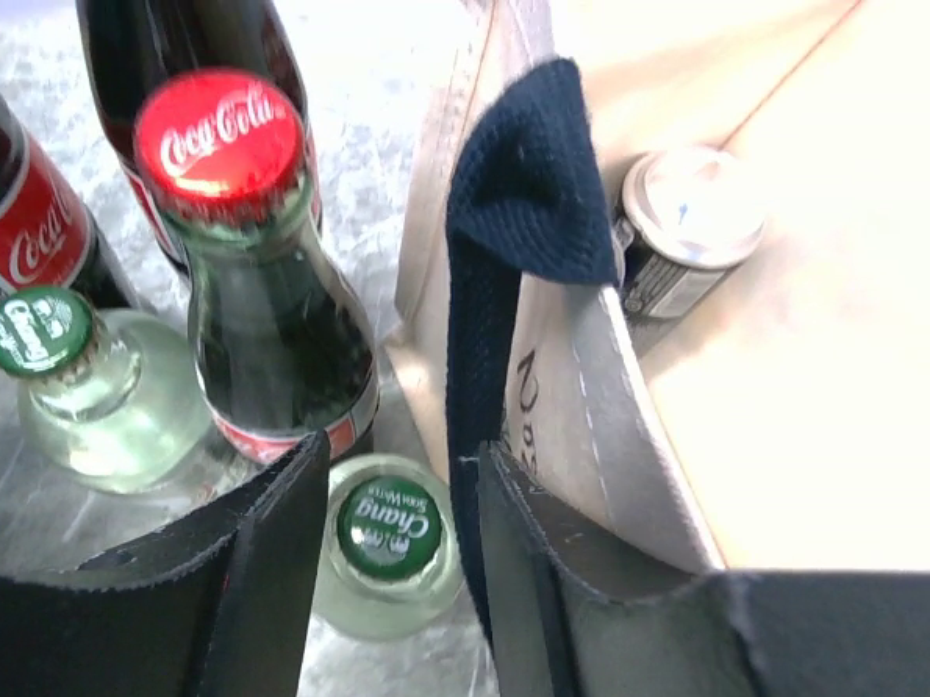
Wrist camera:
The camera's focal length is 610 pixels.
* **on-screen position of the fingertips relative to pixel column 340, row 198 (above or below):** Below.
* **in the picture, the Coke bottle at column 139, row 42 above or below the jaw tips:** Above.
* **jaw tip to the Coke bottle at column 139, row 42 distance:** 12 centimetres.
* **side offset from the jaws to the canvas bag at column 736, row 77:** Right by 11 centimetres.
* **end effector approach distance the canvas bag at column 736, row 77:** 13 centimetres.
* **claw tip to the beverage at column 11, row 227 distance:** 14 centimetres.
